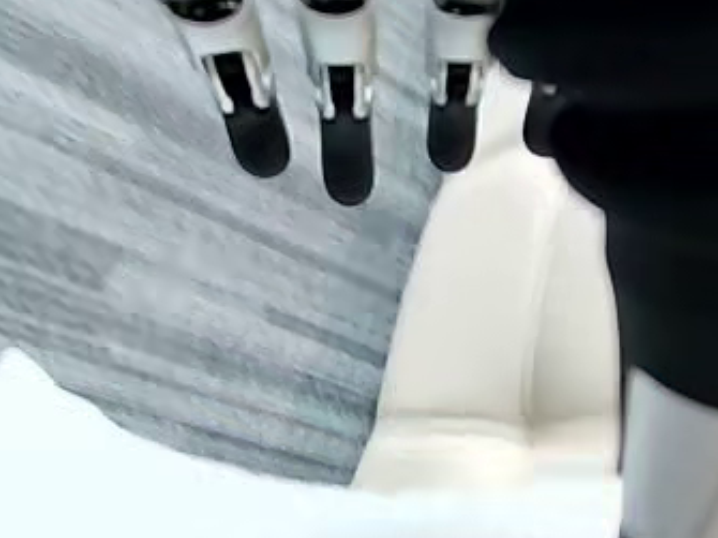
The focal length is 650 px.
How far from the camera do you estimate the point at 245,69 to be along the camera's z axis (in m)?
0.146

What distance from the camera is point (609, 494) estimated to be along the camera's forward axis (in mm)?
160

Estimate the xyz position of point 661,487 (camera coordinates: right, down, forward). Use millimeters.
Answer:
(35, 26, 72)

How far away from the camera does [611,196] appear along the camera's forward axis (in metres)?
0.061

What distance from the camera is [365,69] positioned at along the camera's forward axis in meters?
0.159

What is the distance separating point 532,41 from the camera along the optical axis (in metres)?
0.060

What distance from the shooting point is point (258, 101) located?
15.5cm

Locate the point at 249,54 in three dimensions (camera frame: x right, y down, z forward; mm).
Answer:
(-23, -46, 144)

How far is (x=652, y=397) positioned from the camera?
0.222ft

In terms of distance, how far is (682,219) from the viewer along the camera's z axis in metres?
0.055

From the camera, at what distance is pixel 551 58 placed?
59mm

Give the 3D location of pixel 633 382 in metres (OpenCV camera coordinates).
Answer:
(0.031, 0.013, 0.071)
